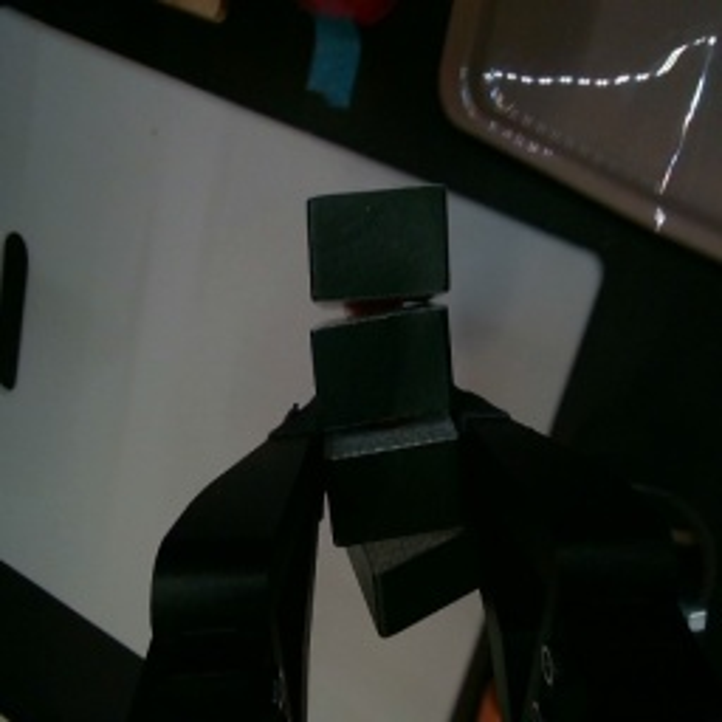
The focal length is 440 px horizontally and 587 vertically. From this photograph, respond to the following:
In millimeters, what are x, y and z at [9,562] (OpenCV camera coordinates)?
(-274, 116, 339)

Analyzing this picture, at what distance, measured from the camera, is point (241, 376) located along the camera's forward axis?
269 millimetres

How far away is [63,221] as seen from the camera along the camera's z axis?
0.293 metres

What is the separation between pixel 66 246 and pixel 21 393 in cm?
9.1

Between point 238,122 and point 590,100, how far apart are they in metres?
0.186

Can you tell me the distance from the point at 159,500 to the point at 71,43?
22.7 centimetres

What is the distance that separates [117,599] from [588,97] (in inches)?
14.64

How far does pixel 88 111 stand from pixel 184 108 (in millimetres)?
72

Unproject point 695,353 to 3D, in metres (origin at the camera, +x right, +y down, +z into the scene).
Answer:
(0.156, -0.003, 0.205)

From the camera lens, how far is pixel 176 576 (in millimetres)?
70

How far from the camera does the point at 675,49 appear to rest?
7.67 inches

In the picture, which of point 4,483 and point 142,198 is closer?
point 142,198

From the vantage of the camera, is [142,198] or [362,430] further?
[142,198]

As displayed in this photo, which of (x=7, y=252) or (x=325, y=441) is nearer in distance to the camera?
(x=325, y=441)

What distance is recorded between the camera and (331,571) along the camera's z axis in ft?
0.866

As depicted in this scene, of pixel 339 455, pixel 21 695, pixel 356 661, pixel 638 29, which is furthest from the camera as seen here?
pixel 21 695

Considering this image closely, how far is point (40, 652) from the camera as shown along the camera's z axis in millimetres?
342

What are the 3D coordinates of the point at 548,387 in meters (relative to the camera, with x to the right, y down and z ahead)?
(0.094, 0.010, 0.224)

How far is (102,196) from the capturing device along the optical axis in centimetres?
28.3

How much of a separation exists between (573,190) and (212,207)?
0.199 meters

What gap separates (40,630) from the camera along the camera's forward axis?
34.0 centimetres

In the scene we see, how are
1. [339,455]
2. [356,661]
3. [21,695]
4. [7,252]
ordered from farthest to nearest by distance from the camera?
[21,695] > [7,252] > [356,661] > [339,455]

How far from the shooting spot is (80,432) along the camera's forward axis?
305 millimetres
